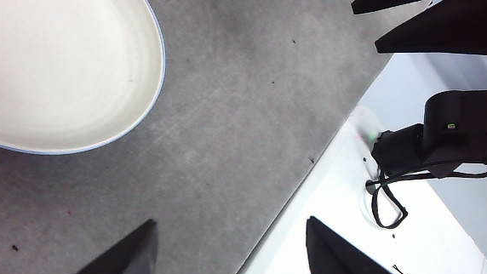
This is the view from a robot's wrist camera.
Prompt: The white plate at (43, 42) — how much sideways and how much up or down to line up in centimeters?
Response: Left: 15.2 cm, up: 3.2 cm

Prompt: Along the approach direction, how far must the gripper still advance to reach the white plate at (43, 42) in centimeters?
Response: About 21.3 cm

